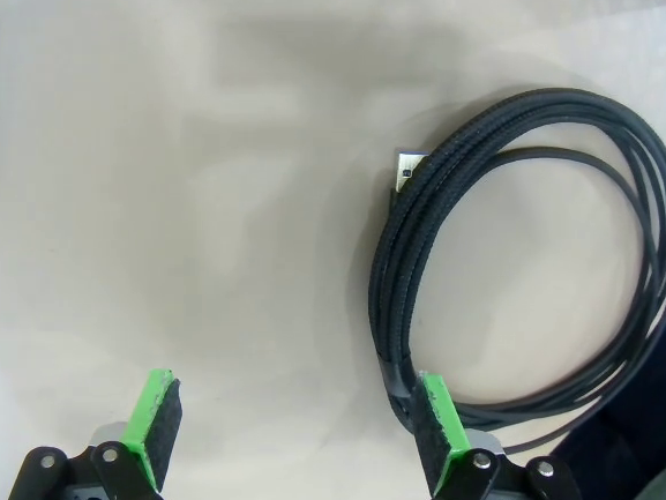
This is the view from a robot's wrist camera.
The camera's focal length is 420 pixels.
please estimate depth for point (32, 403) 14.8 cm
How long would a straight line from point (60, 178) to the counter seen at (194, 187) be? 4.8 cm
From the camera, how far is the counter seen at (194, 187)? 12.9 cm
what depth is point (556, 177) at 15.0 cm
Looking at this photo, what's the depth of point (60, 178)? 11.8 cm
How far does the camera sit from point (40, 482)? 6.6 cm
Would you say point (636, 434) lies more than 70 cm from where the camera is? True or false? false
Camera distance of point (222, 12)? 11.0 cm
